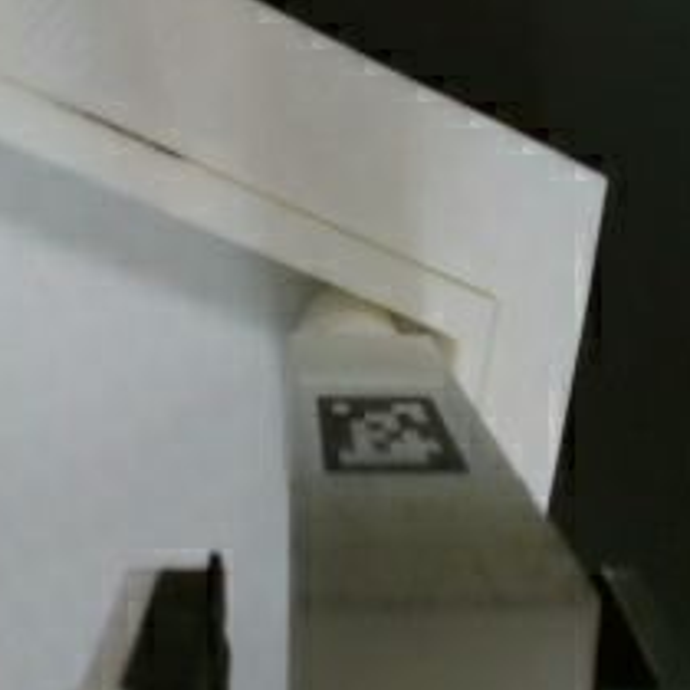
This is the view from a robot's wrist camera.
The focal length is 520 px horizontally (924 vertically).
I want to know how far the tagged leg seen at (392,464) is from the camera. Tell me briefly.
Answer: 7.4cm from the camera.
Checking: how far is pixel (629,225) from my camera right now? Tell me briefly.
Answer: Approximately 14.5cm.
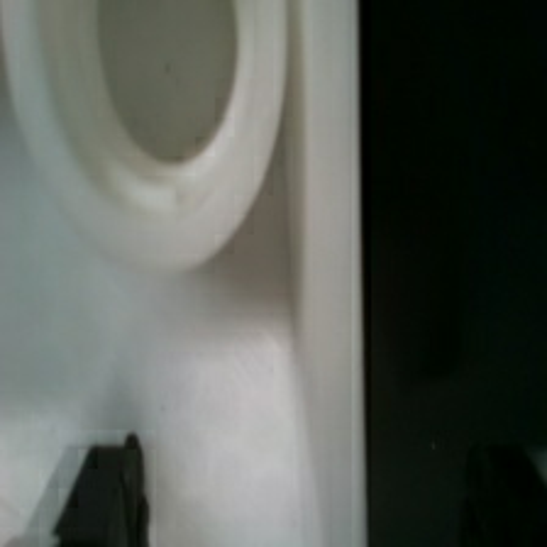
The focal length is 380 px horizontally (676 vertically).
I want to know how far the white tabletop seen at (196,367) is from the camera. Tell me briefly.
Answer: 8.0cm from the camera.
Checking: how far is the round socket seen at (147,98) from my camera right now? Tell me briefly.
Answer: Approximately 6.8cm.
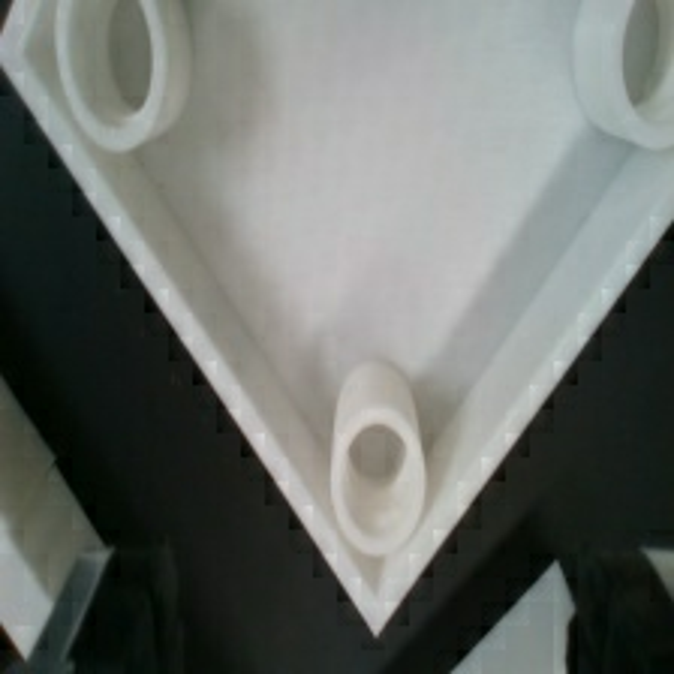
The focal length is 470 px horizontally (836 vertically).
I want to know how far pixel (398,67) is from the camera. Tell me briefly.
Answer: 16.2cm from the camera.
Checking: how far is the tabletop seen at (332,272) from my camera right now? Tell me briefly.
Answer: Approximately 17.5cm.
